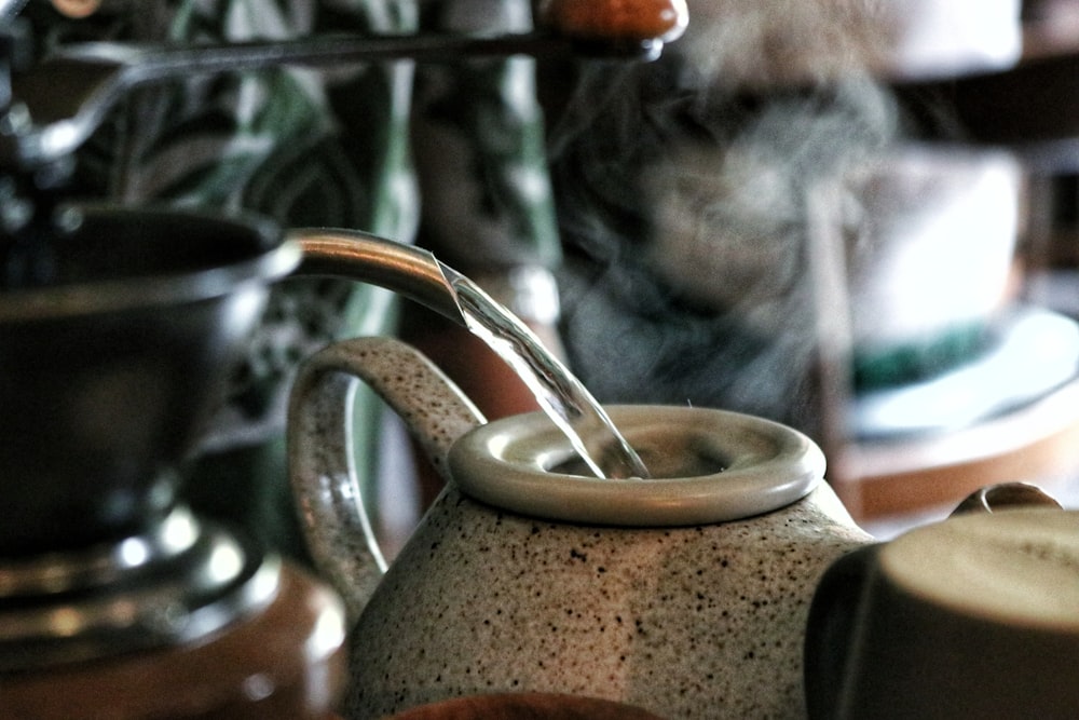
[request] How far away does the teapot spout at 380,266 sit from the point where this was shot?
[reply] Approximately 20.4 in.
